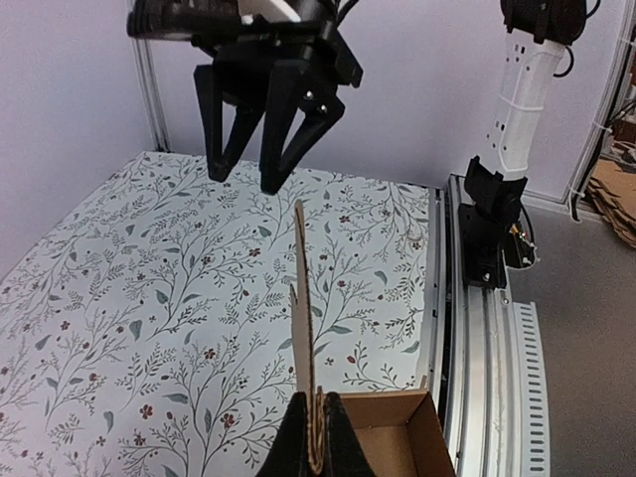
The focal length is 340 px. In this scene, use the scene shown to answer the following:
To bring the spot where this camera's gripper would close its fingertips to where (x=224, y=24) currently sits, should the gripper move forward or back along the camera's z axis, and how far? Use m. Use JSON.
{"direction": "forward", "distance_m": 0.048}

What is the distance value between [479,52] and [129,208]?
73.9 centimetres

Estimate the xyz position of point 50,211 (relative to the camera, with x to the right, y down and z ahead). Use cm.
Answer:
(-54.2, -4.4, 54.6)

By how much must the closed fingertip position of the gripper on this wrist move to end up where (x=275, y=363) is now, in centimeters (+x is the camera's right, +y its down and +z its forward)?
(-4.6, 9.8, 27.7)

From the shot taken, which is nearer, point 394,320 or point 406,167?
point 394,320

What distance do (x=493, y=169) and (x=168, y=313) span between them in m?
0.477

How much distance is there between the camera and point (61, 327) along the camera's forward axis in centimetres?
38.4

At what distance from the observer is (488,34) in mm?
496

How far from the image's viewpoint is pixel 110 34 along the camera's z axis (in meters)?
0.579

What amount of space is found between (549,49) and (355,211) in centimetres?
40.4

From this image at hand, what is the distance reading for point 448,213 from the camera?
61.6 centimetres

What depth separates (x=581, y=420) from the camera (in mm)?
279

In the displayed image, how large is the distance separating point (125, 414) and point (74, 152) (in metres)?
0.554

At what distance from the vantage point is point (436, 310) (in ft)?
1.408

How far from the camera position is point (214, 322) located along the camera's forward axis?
412 millimetres

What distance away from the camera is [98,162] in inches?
25.82

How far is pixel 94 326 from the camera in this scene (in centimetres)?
39.2

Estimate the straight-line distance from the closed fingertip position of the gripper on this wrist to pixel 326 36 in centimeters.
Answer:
17.7

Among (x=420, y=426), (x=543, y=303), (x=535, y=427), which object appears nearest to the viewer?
(x=420, y=426)

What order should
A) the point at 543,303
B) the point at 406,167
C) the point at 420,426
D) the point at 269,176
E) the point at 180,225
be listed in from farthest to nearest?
the point at 406,167 > the point at 180,225 > the point at 543,303 > the point at 420,426 > the point at 269,176

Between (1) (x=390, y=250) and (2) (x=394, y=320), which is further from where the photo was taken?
(1) (x=390, y=250)

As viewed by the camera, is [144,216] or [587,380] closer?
[587,380]

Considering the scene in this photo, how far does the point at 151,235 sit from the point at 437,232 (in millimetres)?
497

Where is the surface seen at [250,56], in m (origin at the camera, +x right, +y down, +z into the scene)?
(-0.038, -0.105, 0.181)

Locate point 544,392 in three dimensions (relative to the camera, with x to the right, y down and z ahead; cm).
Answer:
(28.0, 19.5, 31.8)

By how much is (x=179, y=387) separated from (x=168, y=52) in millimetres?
720

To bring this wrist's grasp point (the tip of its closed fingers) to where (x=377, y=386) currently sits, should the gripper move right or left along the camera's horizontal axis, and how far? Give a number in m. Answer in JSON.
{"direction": "right", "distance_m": 0.069}
